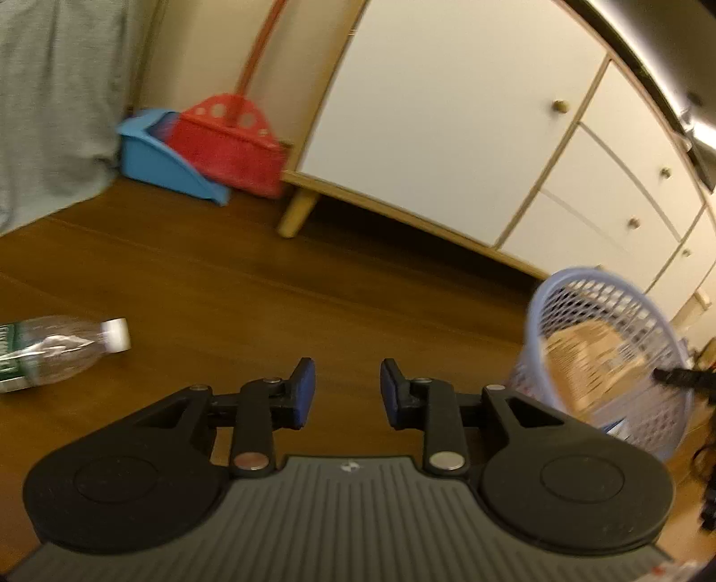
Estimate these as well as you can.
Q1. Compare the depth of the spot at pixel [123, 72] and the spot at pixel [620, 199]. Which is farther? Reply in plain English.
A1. Comparing the spot at pixel [620, 199] and the spot at pixel [123, 72], the more distant object is the spot at pixel [620, 199].

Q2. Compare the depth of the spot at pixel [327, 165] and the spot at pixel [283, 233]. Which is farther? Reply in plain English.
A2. Comparing the spot at pixel [283, 233] and the spot at pixel [327, 165], the more distant object is the spot at pixel [283, 233].

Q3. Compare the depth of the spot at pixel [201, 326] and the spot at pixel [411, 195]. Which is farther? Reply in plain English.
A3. Comparing the spot at pixel [411, 195] and the spot at pixel [201, 326], the more distant object is the spot at pixel [411, 195].

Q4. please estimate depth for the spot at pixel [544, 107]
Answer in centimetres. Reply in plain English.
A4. The picture puts the spot at pixel [544, 107] at a depth of 39.2 cm.

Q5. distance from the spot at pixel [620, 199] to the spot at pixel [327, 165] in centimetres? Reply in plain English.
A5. The straight-line distance between the spot at pixel [620, 199] and the spot at pixel [327, 165] is 58.6 cm.

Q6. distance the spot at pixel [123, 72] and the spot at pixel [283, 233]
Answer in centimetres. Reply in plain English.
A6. The straight-line distance between the spot at pixel [123, 72] and the spot at pixel [283, 233] is 41.3 cm.

